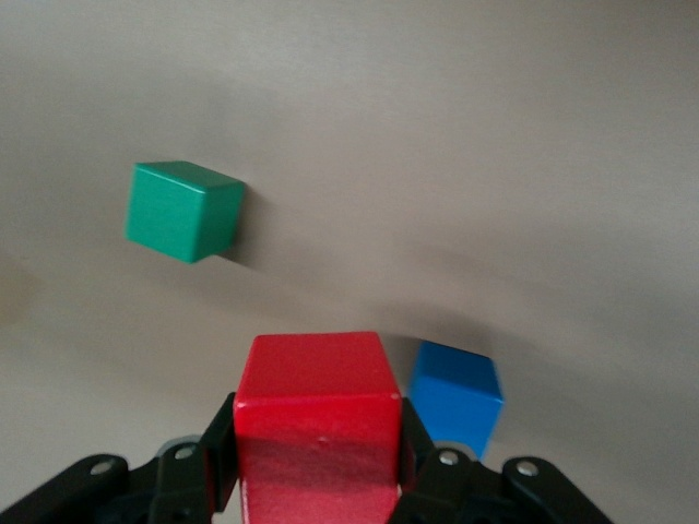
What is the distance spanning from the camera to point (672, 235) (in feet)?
0.792

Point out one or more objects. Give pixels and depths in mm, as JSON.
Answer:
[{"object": "blue block", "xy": [457, 394], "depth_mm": 243}, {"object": "green cube", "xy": [184, 210], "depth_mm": 245}, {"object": "red block", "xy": [317, 420], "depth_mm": 126}]

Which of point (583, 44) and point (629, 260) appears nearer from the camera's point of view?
point (583, 44)

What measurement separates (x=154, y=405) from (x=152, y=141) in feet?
0.706

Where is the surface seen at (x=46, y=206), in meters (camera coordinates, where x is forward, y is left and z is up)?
(0.324, 0.237, 0.044)

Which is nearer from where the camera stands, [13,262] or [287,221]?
[287,221]

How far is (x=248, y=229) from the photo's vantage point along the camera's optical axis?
29.5 centimetres

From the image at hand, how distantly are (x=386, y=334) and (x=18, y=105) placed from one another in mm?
315

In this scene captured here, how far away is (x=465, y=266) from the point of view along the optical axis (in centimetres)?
27.0

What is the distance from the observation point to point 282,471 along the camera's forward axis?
12.9 centimetres

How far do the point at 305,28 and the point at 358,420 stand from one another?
0.753 feet

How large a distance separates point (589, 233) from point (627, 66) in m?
0.092

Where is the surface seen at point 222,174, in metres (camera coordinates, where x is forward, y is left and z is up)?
(0.286, 0.088, 0.061)

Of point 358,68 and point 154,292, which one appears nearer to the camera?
point 358,68

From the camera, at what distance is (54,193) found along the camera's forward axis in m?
0.320

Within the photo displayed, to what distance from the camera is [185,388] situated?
342 millimetres

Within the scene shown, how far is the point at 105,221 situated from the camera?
0.317 metres

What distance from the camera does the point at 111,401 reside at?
1.187 ft
